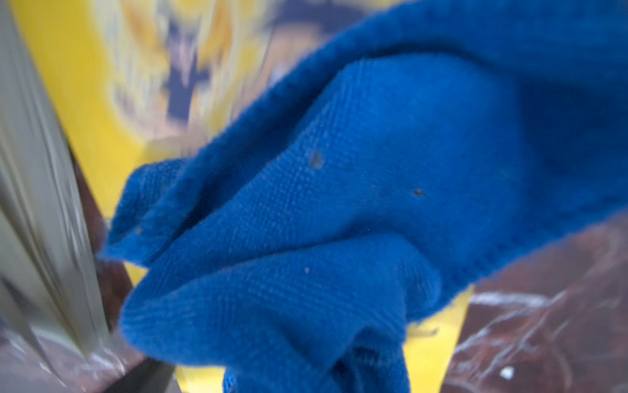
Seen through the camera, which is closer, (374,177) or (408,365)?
(374,177)

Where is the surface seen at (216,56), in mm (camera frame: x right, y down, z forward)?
(-29, -42, 71)

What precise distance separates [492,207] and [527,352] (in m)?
0.089

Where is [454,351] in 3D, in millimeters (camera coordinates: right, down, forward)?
(73, 71, 109)

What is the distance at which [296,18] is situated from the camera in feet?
0.213

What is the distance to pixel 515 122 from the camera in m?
0.060

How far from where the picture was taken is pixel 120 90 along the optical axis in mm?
79

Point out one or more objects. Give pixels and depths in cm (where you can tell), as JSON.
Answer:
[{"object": "yellow cover", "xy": [67, 85], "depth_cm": 8.1}, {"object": "cloth", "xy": [339, 204]}]

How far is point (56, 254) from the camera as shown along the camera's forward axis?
0.114 metres

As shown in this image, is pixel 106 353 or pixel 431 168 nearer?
pixel 431 168

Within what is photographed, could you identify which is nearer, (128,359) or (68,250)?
(68,250)

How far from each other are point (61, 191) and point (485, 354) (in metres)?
0.214

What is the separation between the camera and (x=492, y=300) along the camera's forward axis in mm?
96

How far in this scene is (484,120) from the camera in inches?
2.39

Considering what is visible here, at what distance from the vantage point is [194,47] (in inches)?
2.77

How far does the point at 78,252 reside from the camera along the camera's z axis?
0.116 m

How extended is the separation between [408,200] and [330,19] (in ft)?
0.182
